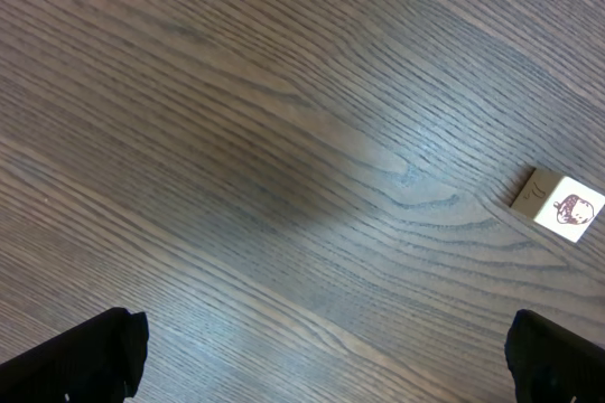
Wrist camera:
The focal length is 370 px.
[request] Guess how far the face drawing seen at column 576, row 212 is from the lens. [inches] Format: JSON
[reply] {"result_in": 8}
